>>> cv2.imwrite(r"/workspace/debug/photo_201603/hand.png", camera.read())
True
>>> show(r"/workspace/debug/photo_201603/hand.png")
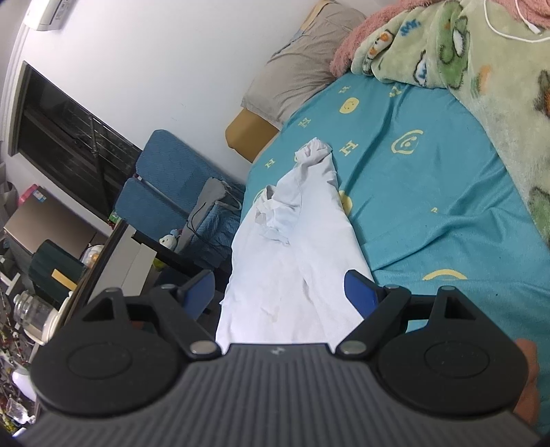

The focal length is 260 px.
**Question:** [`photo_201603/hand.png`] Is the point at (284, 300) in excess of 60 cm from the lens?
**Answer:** No

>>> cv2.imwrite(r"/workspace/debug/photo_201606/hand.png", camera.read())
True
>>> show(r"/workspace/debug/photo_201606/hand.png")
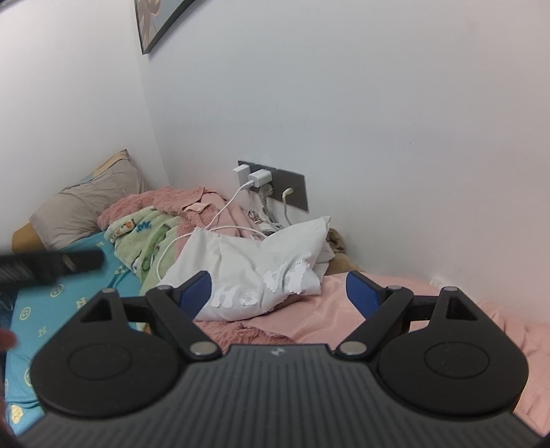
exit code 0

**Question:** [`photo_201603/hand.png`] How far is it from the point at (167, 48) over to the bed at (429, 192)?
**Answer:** roughly 138.4 cm

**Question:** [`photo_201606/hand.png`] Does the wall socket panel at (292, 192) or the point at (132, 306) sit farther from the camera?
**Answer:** The wall socket panel at (292, 192), I'd say.

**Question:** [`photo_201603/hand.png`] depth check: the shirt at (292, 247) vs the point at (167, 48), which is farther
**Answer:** The point at (167, 48), by depth.

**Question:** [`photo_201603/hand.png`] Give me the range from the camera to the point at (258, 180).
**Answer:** That's 95.6 cm.

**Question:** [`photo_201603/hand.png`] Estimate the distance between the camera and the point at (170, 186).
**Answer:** Approximately 150.5 cm.

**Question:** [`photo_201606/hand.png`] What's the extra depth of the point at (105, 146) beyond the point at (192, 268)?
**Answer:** 77.6 cm farther.

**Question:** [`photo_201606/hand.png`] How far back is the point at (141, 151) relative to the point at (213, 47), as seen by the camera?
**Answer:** 76.1 cm farther.

